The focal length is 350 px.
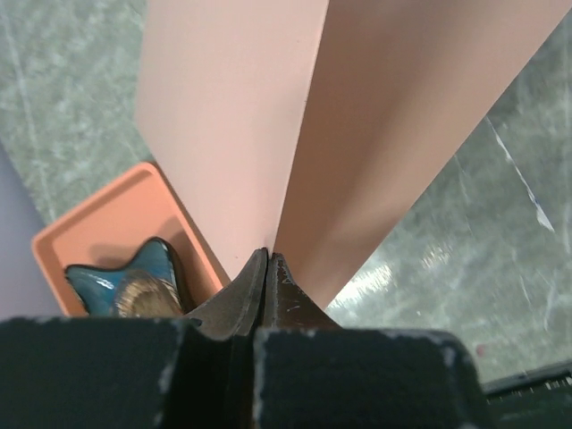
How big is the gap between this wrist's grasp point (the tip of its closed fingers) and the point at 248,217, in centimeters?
2.0

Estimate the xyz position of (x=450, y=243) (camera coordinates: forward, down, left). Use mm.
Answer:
(298, 23, -142)

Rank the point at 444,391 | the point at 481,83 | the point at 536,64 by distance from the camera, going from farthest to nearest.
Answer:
the point at 536,64 > the point at 481,83 > the point at 444,391

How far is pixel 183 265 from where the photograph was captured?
379mm

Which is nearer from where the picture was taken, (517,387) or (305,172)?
(305,172)

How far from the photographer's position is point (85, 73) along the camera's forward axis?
0.404m

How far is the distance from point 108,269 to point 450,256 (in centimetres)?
33.7

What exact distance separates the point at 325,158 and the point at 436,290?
0.768ft

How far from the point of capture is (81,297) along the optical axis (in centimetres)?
38.8

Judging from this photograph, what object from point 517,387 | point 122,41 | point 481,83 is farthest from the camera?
point 122,41

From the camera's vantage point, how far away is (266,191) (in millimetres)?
137

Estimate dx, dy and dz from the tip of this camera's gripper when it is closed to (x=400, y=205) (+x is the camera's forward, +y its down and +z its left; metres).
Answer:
(0.012, -0.023, -0.060)

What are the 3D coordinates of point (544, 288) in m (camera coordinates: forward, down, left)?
(0.280, 0.058, -0.210)

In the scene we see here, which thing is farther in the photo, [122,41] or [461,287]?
[122,41]

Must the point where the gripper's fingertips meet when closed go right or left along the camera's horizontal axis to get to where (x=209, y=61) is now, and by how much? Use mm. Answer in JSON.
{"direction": "left", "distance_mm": 32}

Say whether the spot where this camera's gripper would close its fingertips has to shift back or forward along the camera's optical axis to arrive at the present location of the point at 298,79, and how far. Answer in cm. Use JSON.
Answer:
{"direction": "back", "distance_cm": 3.5}

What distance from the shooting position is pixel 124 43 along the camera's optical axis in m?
0.378

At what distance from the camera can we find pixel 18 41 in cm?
43.3

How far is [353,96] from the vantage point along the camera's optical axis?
4.70 inches

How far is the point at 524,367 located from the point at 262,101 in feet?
1.043

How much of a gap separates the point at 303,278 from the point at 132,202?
0.298 meters

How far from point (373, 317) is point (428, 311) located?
5.0cm

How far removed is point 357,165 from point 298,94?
3.8 centimetres

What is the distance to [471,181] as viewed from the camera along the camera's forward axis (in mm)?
285

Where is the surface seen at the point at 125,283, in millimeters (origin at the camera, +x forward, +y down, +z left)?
(382, 74, 175)

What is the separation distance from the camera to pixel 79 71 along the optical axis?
407 mm
